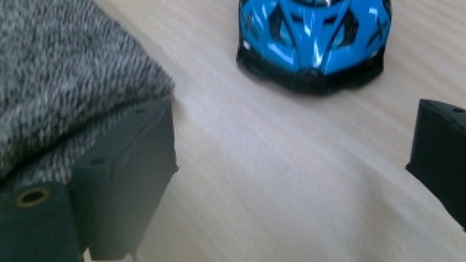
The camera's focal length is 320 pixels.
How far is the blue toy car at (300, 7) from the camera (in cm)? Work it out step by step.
Physical size ≈ 6.8 cm
Opposite edges: (239, 7), (390, 7)
Size in pixels = 390 - 239 = 151 px
Distance = focal length × physical size / size in pixels = 320 × 6.8 / 151 = 14.4 cm
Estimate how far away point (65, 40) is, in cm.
13.7
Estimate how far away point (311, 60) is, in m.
0.136
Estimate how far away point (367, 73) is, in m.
0.142
